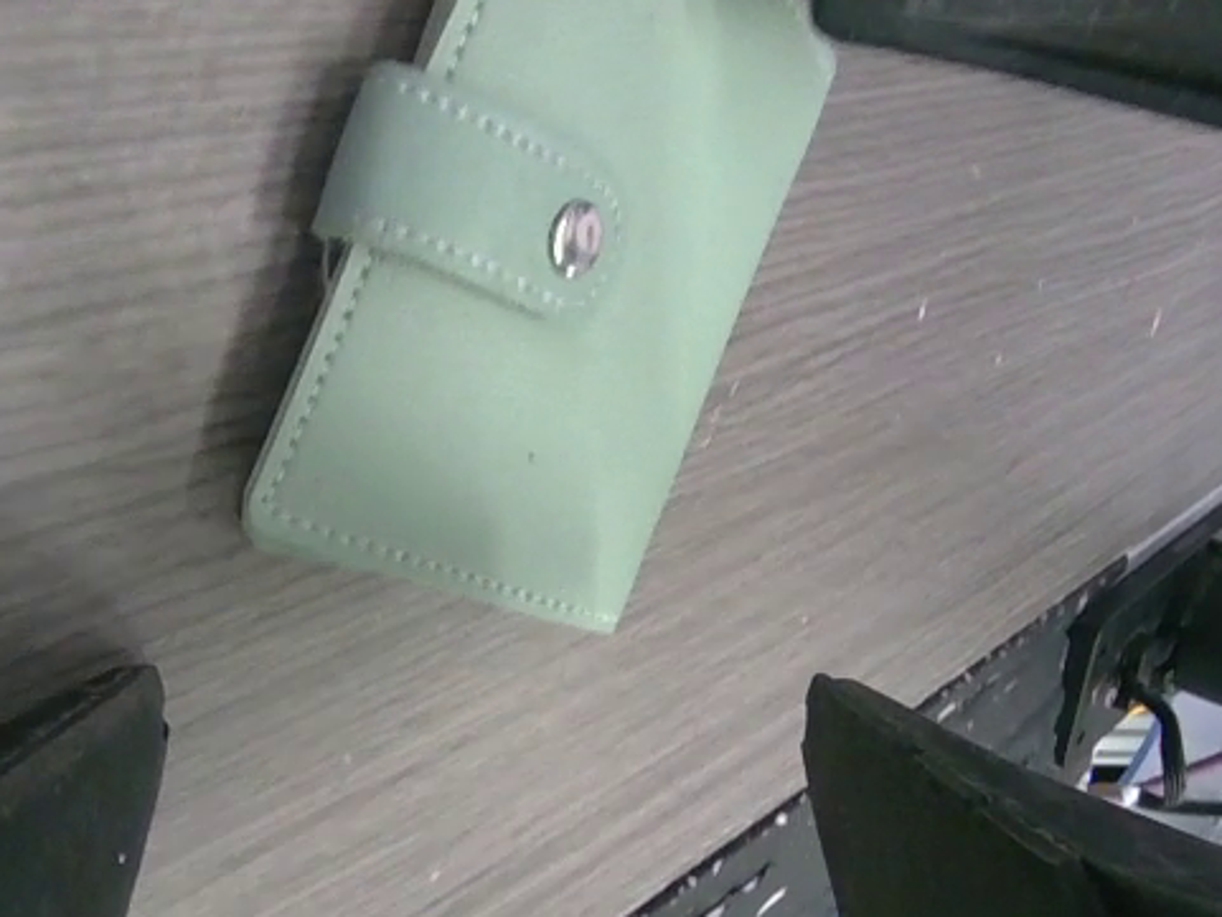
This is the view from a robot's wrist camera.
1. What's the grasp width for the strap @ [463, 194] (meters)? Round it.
Close to 0.02 meters.
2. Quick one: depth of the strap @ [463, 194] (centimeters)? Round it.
The camera is 14 centimeters from the strap @ [463, 194].
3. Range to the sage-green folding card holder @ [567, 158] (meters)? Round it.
Roughly 0.14 meters.
